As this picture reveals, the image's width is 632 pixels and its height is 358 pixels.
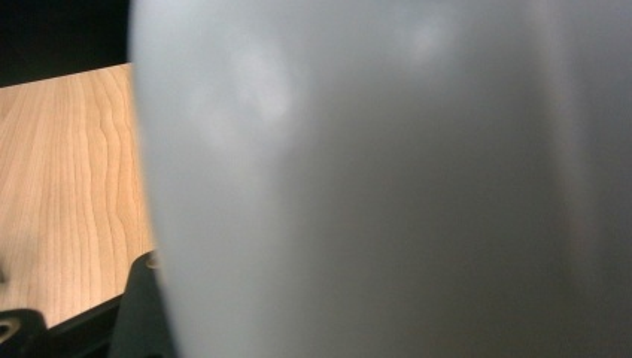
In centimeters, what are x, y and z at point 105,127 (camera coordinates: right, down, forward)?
(-24.6, -6.0, 37.7)

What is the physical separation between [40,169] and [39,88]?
0.503ft

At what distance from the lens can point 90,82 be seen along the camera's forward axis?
1.409ft

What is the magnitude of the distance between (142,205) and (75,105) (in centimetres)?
19.8

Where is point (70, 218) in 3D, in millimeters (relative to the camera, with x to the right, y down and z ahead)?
(-230, 37, 302)

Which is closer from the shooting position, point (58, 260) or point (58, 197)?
point (58, 260)

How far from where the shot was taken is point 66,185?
32.5cm

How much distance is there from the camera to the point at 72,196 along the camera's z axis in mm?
317

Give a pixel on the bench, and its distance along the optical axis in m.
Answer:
[66, 196], 0.317 m

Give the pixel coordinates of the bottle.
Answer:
(388, 179)

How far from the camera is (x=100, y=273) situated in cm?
26.9

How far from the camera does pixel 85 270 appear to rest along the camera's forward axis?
0.271 m

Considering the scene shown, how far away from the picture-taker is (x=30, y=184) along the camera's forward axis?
32.7cm

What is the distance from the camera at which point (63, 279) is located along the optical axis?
26.6 cm

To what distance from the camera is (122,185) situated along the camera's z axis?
1.066 ft

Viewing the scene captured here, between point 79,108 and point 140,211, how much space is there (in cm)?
19.4

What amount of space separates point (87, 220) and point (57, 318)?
88 millimetres

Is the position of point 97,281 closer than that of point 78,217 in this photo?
Yes
